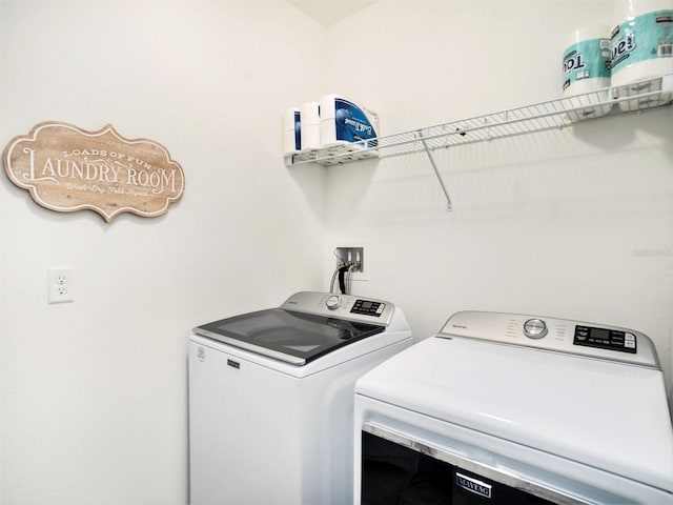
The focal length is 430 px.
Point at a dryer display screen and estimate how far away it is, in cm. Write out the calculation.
Pixel: (605, 339)
Endpoints: (575, 334), (635, 344)
Size in the image = √((635 - 575)² + (344 - 334)²) = 61 px
Actual size ≈ 16.5 cm
Depth = focal length × actual size / size in the image = 430 × 16.5 / 61 = 116.3 cm
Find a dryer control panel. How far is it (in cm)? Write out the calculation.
Pixel: (555, 336)
Endpoints: (448, 321), (654, 350)
Size in the image = √((654 - 448)² + (350 - 321)²) = 208 px
Actual size ≈ 59.1 cm
Depth = focal length × actual size / size in the image = 430 × 59.1 / 208 = 122.2 cm
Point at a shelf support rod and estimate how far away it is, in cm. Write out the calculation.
Pixel: (436, 172)
Endpoints: (420, 132), (452, 209)
Size in the image = √((452 - 420)² + (209 - 132)²) = 83 px
Actual size ≈ 32.0 cm
Depth = focal length × actual size / size in the image = 430 × 32.0 / 83 = 165.8 cm
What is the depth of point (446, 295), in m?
1.66
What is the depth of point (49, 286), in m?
1.21
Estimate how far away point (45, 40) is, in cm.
120.5
